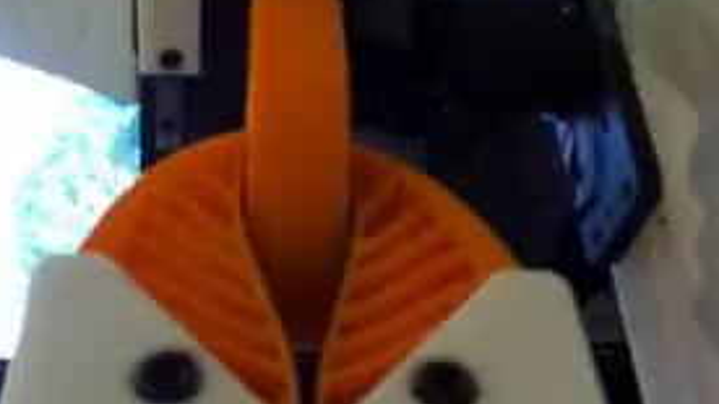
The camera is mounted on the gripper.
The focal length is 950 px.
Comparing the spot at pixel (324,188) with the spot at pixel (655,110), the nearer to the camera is the spot at pixel (324,188).
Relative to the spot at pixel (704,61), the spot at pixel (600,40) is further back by 7.0 cm.
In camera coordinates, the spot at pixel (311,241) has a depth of 15.3 cm.
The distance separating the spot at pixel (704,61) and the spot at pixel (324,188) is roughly 23.5 cm.
